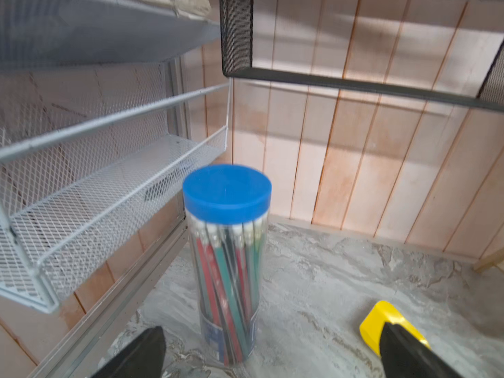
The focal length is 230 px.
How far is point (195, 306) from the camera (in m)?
0.311
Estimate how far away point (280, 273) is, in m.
0.372
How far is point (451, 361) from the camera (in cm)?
28.7
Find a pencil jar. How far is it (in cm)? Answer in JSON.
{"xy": [225, 264], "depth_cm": 17.9}
